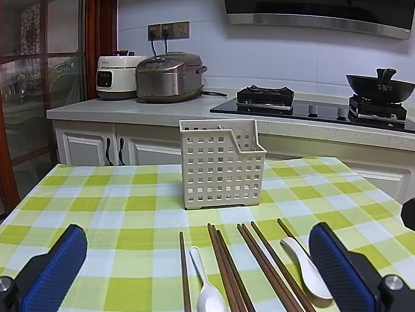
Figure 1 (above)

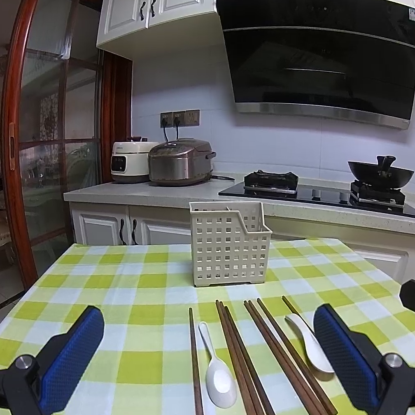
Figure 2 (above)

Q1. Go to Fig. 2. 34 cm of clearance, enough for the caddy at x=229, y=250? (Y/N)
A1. Y.

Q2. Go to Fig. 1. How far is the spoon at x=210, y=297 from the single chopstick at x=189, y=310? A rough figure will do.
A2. 3 cm.

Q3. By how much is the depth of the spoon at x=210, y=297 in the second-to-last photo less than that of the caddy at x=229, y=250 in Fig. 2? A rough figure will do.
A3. 20 cm.

